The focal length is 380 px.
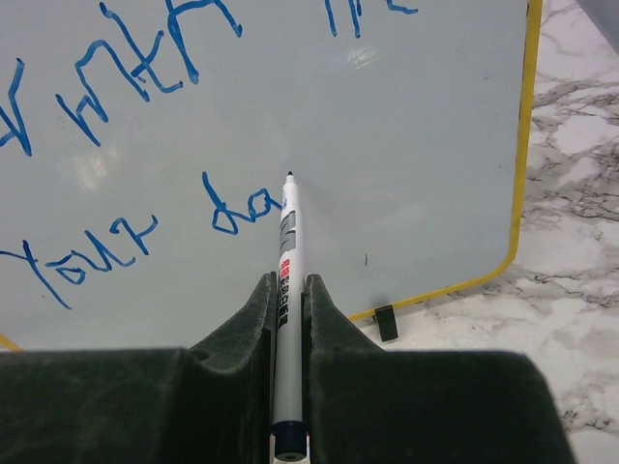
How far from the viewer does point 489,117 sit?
20.9cm

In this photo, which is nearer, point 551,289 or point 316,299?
point 316,299

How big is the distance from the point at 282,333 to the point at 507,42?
17.8 cm

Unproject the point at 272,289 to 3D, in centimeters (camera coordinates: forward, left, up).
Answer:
(12.8, 1.4, -1.8)

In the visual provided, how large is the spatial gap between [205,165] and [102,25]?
73mm

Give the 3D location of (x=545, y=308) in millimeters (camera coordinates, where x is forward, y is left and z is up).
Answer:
(281, -175, -55)

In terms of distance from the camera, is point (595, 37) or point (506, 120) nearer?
point (506, 120)

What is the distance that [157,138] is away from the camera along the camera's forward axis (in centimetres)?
18.3

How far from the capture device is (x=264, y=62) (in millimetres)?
171

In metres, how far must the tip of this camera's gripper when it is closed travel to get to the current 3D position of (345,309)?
0.145

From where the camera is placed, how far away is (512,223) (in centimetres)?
26.1

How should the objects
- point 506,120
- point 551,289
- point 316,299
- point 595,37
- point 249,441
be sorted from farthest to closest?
point 595,37
point 551,289
point 506,120
point 316,299
point 249,441

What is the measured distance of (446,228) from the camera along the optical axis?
25.4 centimetres

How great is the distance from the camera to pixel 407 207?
0.237m

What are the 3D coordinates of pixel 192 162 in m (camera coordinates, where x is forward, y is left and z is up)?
(0.194, 0.061, 0.037)

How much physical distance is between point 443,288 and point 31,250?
27.1 centimetres

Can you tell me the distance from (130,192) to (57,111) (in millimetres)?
48

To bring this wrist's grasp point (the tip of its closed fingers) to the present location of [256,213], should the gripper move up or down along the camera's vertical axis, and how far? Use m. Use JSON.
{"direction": "up", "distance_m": 0.032}

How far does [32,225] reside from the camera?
197mm

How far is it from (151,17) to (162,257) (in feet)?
0.420

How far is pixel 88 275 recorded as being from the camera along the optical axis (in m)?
0.223

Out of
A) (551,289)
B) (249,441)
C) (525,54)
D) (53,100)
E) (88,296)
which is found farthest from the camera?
(551,289)

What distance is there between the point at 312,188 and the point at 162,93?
0.295 feet

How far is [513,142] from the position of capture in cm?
22.1

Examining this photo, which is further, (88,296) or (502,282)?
(502,282)

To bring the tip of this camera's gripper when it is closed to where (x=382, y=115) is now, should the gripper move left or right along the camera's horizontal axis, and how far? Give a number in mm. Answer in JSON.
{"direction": "right", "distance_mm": 42}

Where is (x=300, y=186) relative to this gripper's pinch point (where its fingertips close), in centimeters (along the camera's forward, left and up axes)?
(6.4, 0.1, 4.7)
